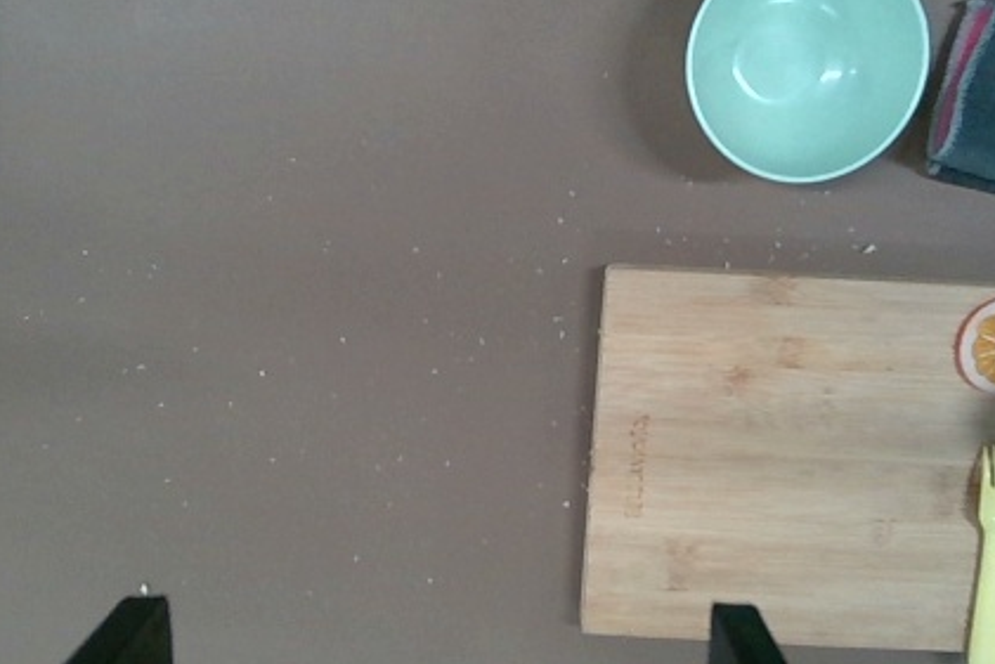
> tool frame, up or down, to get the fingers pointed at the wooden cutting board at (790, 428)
down
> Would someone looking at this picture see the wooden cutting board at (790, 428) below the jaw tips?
no
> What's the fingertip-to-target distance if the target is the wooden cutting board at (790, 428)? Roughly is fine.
41 cm
